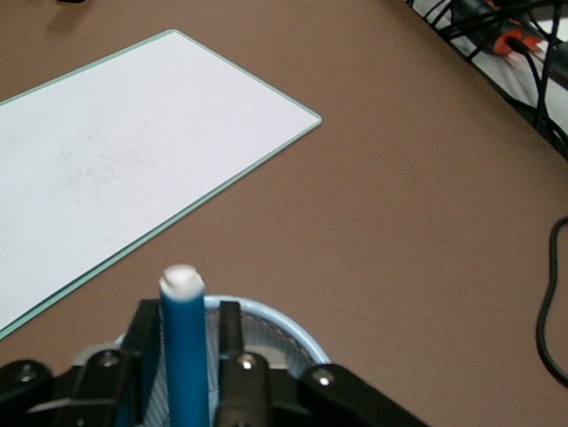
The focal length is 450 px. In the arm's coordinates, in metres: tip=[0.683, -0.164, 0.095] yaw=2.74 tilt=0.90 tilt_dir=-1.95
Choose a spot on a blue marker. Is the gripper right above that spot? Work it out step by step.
Blue marker: pixel (187, 360)
Going straight down, the gripper lands at: (192, 329)
Gap right in the picture ≈ 0.001 m
Gap up in the picture ≈ -0.020 m
Picture right, in the arm's axes = (cos(yaw), sin(yaw)) = (cos(2.74), sin(2.74)) = (-0.920, 0.391)
Picture up, in the arm's axes = (-sin(yaw), cos(yaw)) = (-0.391, -0.920)
Move = gap right · picture right + gap up · picture up = 0.001 · (-0.920, 0.391) + (-0.020) · (-0.391, -0.920) = (0.007, 0.019) m
New position = tip + move = (0.683, -0.164) + (0.007, 0.019) = (0.690, -0.145) m
Distance to move = √(0.007² + 0.019²) = 0.02025 m
Lined up (within 0.02 m)? 0.02025 ≥ 0.02, so no
